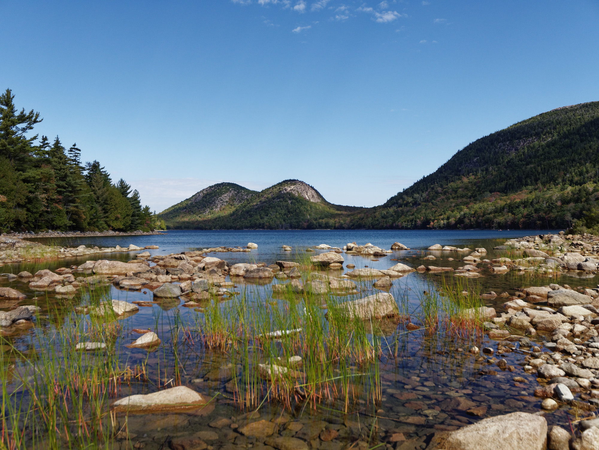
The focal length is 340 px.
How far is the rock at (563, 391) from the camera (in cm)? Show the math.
Edges: (557, 383), (568, 401)
Real size ≈ 30.6 cm
Apparent size = √((568 − 557)² + (401 − 383)²) = 21 px
Depth = focal length × real size ÷ apparent size = 340 × 30.6 ÷ 21 = 495.4 cm
